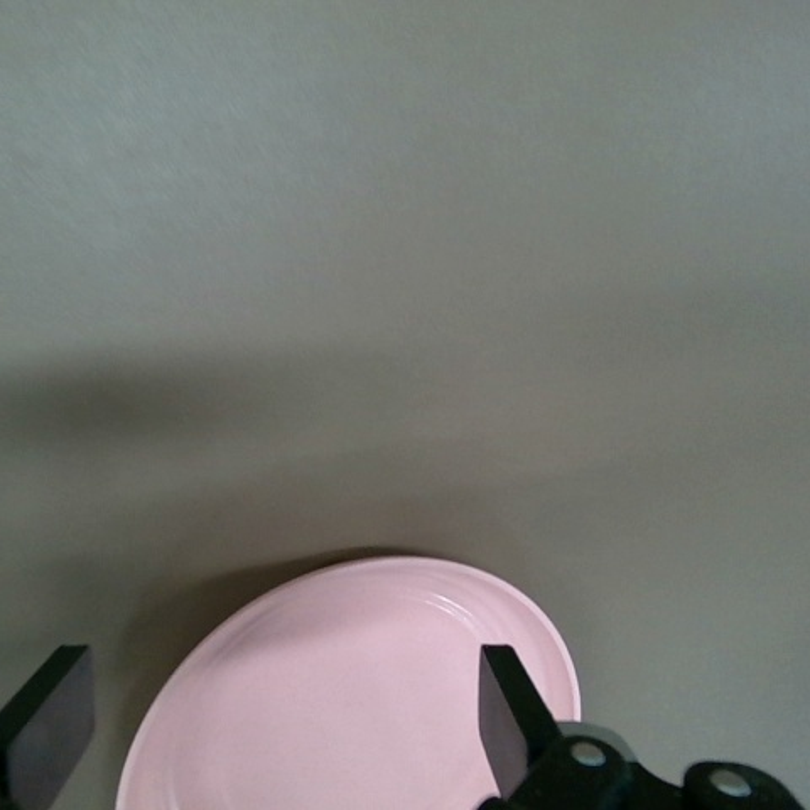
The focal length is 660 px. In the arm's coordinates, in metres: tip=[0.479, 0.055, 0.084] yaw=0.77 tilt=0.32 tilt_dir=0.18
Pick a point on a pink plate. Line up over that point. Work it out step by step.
Pink plate: pixel (329, 699)
Spot straight below the gripper: (238, 516)
Error right in the picture ≈ 0.032 m
Error up in the picture ≈ -0.086 m
Picture right, in the arm's axes = (cos(yaw), sin(yaw)) = (cos(0.77), sin(0.77)) = (0.718, 0.696)
Picture up, in the arm's axes = (-sin(yaw), cos(yaw)) = (-0.696, 0.718)
Move = error right × picture right + error up × picture up = 0.032 × (0.718, 0.696) + (-0.086) × (-0.696, 0.718) = (0.083, -0.039) m
New position = tip + move = (0.479, 0.055) + (0.083, -0.039) = (0.562, 0.016) m
Distance to move = √(0.083² + (-0.039)²) = 0.092 m
Lined up before the move (within 0.02 m)? 0.092 ≥ 0.02, so no
